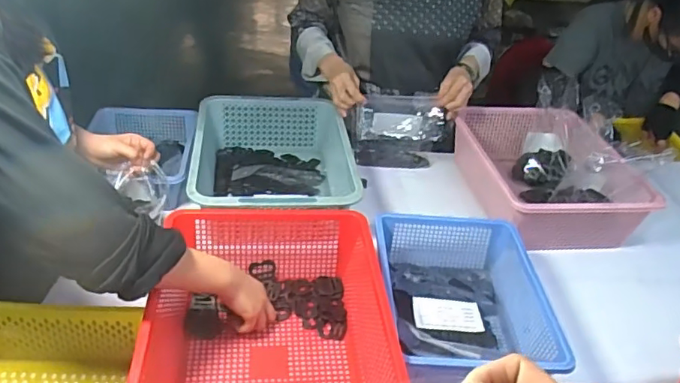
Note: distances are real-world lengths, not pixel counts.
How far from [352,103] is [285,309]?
495mm

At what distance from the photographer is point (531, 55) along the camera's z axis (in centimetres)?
167.9

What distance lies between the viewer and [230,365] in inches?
29.68

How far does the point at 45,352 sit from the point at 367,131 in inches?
29.59

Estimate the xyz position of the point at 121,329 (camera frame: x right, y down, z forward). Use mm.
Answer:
(-295, 186, 725)

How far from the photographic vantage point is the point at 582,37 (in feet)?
4.832

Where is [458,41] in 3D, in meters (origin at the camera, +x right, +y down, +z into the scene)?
(0.272, -0.344, 1.236)

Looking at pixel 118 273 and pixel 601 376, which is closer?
pixel 118 273

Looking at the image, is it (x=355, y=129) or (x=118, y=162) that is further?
(x=355, y=129)

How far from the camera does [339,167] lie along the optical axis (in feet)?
3.566

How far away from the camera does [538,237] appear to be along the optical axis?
0.992 m

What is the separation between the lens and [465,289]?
3.004ft

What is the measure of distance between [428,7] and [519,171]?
0.420 meters

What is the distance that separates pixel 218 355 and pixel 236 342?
0.103ft

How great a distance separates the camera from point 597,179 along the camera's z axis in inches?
42.47

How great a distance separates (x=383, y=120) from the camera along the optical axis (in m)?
1.198

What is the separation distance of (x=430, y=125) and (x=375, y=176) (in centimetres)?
16.4

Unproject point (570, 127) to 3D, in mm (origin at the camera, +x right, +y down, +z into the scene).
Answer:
(498, -138, 1160)

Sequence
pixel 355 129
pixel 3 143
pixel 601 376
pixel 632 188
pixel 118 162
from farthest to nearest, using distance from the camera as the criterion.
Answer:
1. pixel 355 129
2. pixel 632 188
3. pixel 118 162
4. pixel 601 376
5. pixel 3 143

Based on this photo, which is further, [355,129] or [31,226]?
[355,129]

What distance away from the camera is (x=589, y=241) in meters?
1.047

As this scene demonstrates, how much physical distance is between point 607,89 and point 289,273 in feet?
3.602

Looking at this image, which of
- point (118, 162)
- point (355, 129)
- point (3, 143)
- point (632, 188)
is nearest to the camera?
point (3, 143)
